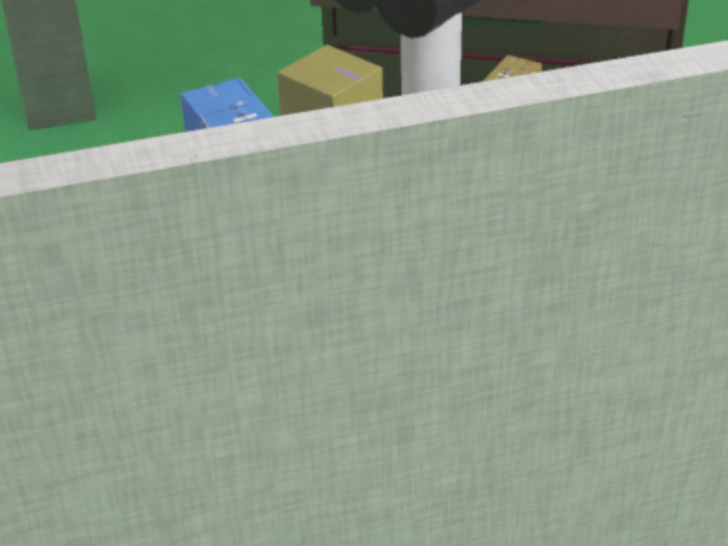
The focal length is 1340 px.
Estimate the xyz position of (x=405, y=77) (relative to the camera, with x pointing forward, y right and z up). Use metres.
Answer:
(1.474, 0.046, 0.214)

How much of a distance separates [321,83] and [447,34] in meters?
0.22

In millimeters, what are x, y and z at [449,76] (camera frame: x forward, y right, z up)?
(1461, 93, 214)

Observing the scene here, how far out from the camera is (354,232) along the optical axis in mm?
490

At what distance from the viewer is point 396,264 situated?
0.51 m

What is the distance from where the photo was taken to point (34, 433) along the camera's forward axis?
50.3 centimetres

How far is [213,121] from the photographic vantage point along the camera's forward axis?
1143 mm

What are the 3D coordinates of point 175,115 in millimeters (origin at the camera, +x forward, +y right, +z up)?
(2907, -405, 338)

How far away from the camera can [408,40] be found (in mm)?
1439

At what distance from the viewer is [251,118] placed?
1146 mm

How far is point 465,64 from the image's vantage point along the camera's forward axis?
2169 mm

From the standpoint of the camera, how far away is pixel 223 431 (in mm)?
530

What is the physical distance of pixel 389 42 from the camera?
2181 millimetres

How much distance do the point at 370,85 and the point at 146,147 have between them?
0.84 meters
